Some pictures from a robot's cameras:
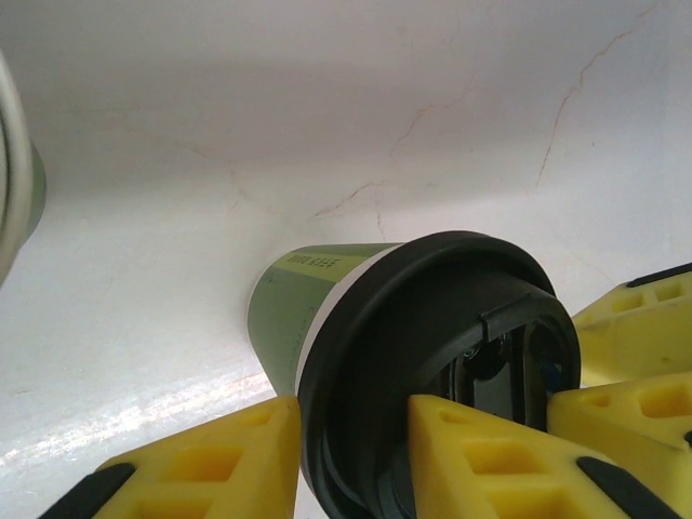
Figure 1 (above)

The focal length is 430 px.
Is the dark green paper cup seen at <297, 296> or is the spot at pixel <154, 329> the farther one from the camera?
spot at pixel <154, 329>

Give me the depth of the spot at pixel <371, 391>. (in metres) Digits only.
0.093

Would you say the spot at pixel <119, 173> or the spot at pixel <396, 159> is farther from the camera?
spot at pixel <396, 159>

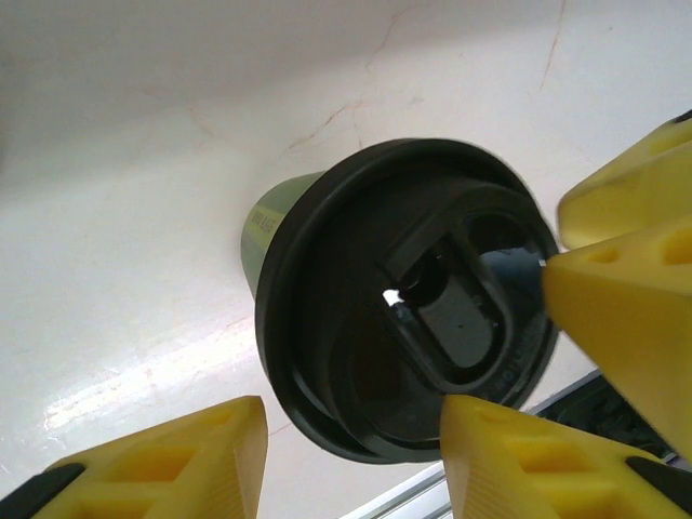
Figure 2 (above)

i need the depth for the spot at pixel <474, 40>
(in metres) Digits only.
0.223

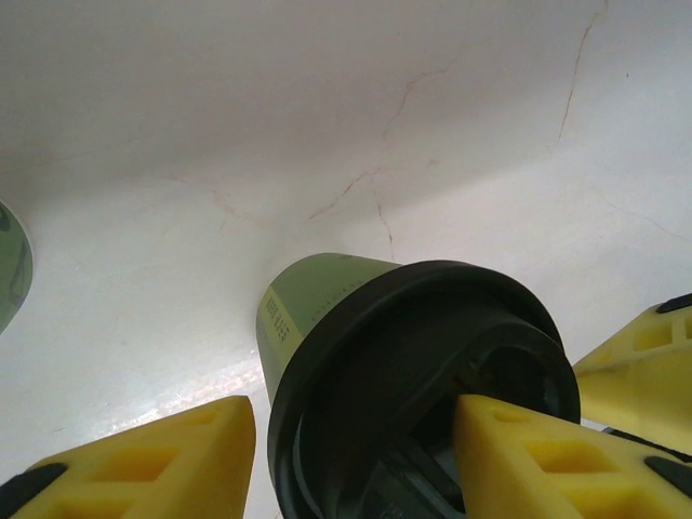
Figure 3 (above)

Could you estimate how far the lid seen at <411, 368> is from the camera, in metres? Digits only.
0.089

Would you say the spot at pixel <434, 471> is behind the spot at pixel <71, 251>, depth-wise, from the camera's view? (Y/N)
N.

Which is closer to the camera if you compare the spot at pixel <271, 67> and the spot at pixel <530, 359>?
spot at pixel <530, 359>

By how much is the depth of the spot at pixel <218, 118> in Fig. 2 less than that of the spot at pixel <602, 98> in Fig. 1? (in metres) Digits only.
0.116

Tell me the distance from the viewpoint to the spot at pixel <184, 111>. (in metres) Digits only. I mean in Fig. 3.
0.174

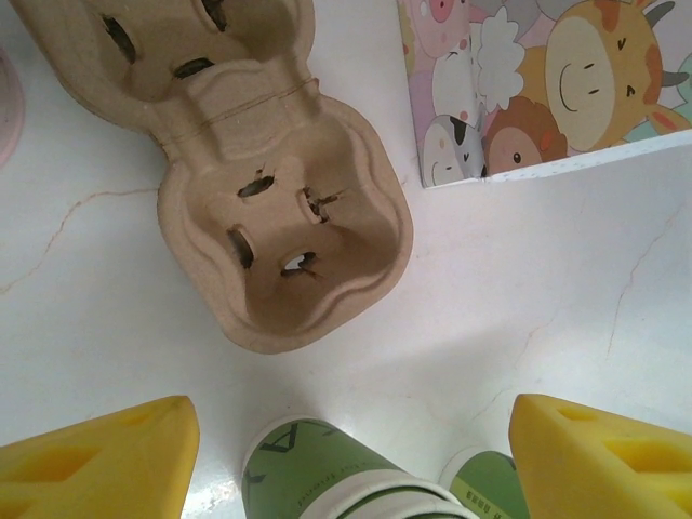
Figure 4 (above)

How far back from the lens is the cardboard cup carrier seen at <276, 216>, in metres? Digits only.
0.224

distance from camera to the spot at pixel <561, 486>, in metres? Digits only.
0.072

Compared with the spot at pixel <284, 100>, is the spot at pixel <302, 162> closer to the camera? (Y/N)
N.

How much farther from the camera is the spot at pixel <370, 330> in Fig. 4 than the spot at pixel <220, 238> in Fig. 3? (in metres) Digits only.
0.087

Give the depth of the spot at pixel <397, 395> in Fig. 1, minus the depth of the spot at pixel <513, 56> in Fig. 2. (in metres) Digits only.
-0.146

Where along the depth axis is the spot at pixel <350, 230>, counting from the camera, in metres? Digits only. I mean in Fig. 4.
0.225

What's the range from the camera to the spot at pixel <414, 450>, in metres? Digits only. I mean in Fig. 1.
0.085

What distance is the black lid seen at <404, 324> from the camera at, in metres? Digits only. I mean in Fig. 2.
0.089

